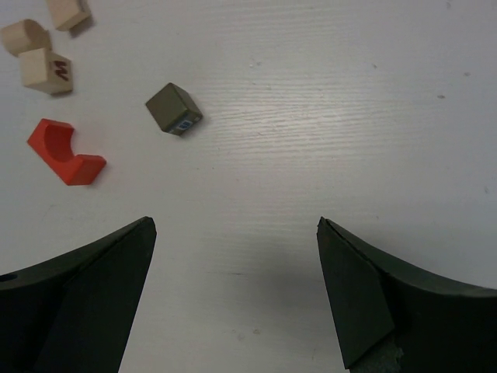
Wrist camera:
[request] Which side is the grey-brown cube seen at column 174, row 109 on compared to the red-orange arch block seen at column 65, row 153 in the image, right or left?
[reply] right
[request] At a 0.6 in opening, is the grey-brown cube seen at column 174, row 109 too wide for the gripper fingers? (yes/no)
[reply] yes
